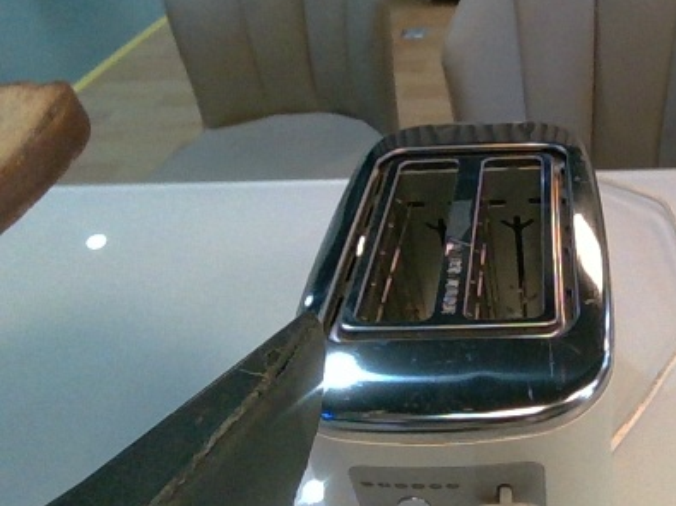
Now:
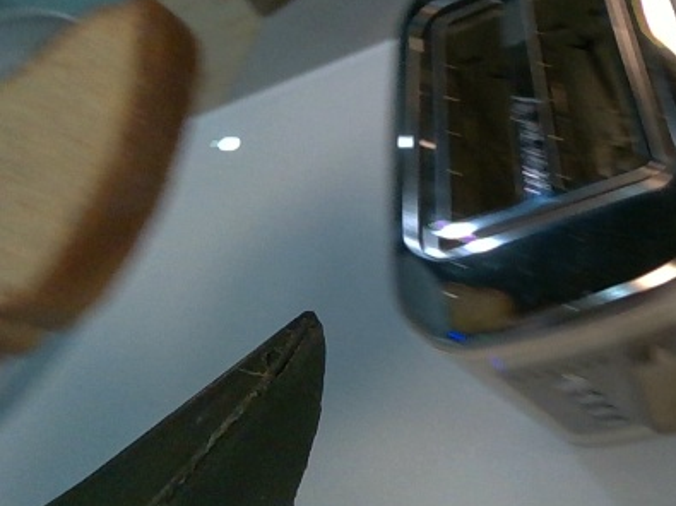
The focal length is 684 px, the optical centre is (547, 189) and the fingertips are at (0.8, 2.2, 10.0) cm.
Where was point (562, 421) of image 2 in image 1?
out of view
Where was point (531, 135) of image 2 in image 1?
[455, 269]
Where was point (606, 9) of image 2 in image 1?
[541, 199]
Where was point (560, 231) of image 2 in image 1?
[455, 349]
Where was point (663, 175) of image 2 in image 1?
[556, 328]
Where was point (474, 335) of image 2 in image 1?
[345, 418]
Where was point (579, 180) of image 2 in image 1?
[481, 317]
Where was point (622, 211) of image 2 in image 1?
[513, 347]
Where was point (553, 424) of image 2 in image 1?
out of view
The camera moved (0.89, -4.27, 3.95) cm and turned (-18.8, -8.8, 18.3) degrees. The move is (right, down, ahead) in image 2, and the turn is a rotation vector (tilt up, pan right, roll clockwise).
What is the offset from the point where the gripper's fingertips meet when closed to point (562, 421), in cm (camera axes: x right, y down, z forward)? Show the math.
In image 1: out of view, so can't triangulate
Depth by eye ≈ 33.6 cm
Right of the camera = (x − centre x) × depth / focal length = (562 − 547) × 33.6 / 684 = 0.7 cm
Down from the camera = (y − centre y) × depth / focal length = (421 − 189) × 33.6 / 684 = 11.4 cm
Offset = (right, down, depth) − fingertips = (0.7, 11.4, 33.6) − (0.8, 2.2, 10.0) = (-0.1, 9.2, 23.6) cm
If I closed now, would that point be between the fingertips? no
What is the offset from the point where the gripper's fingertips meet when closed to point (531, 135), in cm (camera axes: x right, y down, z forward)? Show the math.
In image 1: (455, 269)
Lens distortion: small
Corrected for the turn = (455, 269) rotated by (18.8, 8.8, -18.3) degrees = (553, 54)
Shift in y = 54 − 135 = -81 px
Pixels from centre = 54 − 189 = -135 px
Depth = (focal length × move down − pixels from centre × move ahead) / shift = (684 × (-4.27) − (-135) × 3.95) / (-81) = (-2920.68 − (-533.25)) / (-81) = -2387.43 / (-81) = 29.5 cm
Right of the camera = (x − centre x) × depth / focal length = (531 − 547) × 29.5 / 684 = -0.7 cm
Down from the camera = (y − centre y) × depth / focal length = (135 − 189) × 29.5 / 684 = -2.3 cm
Offset = (right, down, depth) − fingertips = (-0.7, -2.3, 29.5) − (0.8, 2.2, 10.0) = (-1.5, -4.5, 19.5) cm
If I closed now, would that point be between the fingertips? no
